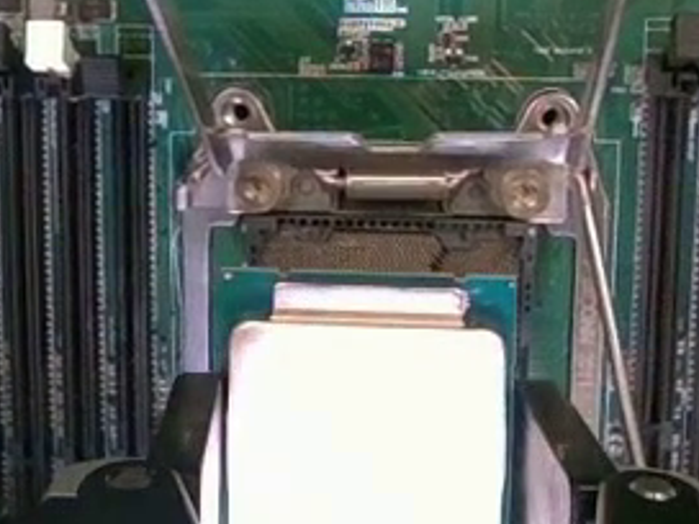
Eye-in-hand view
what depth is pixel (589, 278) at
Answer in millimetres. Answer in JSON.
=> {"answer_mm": 184}
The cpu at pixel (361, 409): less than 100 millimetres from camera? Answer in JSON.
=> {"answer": false}
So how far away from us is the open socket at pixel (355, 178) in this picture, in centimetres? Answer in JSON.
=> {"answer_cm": 18}
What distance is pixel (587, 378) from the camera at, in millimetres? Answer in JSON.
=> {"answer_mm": 190}
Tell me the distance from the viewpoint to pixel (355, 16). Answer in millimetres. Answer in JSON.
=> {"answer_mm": 179}
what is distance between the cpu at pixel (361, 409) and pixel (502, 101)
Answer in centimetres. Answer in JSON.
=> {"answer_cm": 7}
